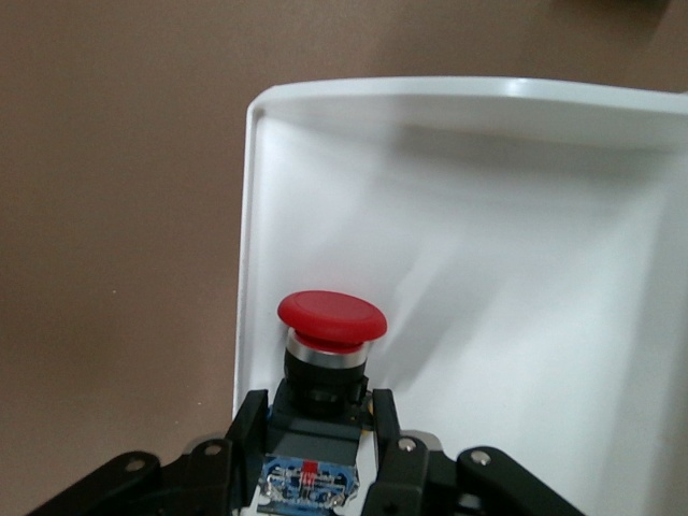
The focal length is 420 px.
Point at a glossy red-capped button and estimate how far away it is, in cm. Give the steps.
Position in the image: (328, 319)
Edge pixels: (279, 314), (386, 327)
Apparent span = √((386 - 279)² + (327 - 314)²) = 108 px
Physical span ≈ 3.8 cm
Distance = focal length · physical span / apparent span = 420 · 3.8 / 108 = 14.8 cm
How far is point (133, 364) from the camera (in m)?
0.323
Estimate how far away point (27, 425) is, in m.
0.328
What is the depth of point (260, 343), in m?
0.187
